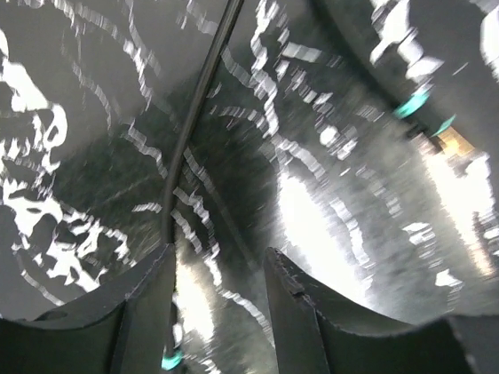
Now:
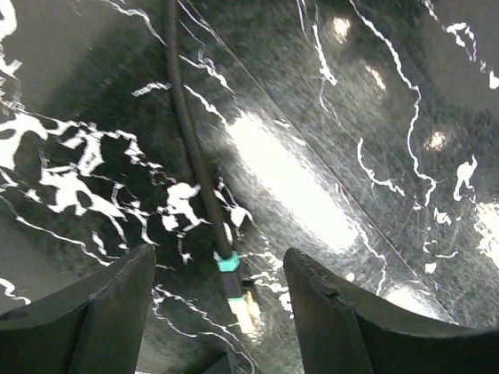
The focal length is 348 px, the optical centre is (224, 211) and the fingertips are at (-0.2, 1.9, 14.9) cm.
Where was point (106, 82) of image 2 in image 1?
[115, 194]
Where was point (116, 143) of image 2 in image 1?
[110, 241]
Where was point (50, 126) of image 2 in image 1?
[67, 212]
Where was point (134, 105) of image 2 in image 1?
[132, 216]
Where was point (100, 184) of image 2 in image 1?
[88, 266]
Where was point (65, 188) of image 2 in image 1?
[62, 261]
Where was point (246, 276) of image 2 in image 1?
out of view
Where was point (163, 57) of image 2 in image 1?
[163, 189]
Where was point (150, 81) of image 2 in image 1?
[148, 201]
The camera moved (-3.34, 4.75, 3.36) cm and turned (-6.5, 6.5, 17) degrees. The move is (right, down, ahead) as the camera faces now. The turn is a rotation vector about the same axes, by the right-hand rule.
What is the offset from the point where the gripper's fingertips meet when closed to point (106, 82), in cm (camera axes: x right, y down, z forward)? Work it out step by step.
Same point in image 1: (115, 194)
Lens distortion: small
Corrected for the turn = (115, 194) rotated by (6.5, -6.5, -17) degrees = (63, 193)
Shift in y = 193 - 82 = 111 px
Pixels from centre = 193 - 211 = -18 px
Depth = (focal length * move down - pixels from centre * move ahead) / shift = (348 * 4.75 - (-18) * 3.36) / 111 = (1653 - (-60.48)) / 111 = 1713.48 / 111 = 15.4 cm
Right of the camera = (x - centre x) * depth / focal length = (106 - 224) * 15.4 / 348 = -5.2 cm
Down from the camera = (y - centre y) * depth / focal length = (82 - 211) * 15.4 / 348 = -5.7 cm
From the fingertips = (right, down, depth) - fingertips = (-5.2, -5.7, 15.4) - (-0.2, 1.9, 14.9) = (-5.0, -7.6, 0.5) cm
If I closed now, would that point be between the fingertips? no
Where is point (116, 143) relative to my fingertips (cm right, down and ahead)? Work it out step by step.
Same point in image 1: (110, 241)
Lens distortion: small
Corrected for the turn = (110, 241) rotated by (6.5, -6.5, -17) degrees = (75, 241)
Shift in y = 241 - 143 = 98 px
Pixels from centre = 241 - 211 = 30 px
Depth = (focal length * move down - pixels from centre * move ahead) / shift = (348 * 4.75 - 30 * 3.36) / 98 = (1653 - 100.8) / 98 = 1552.2 / 98 = 15.8 cm
Right of the camera = (x - centre x) * depth / focal length = (116 - 224) * 15.8 / 348 = -4.9 cm
Down from the camera = (y - centre y) * depth / focal length = (143 - 211) * 15.8 / 348 = -3.1 cm
From the fingertips = (right, down, depth) - fingertips = (-4.9, -3.1, 15.8) - (-0.2, 1.9, 14.9) = (-4.7, -5.0, 0.9) cm
If I closed now, would that point be between the fingertips? no
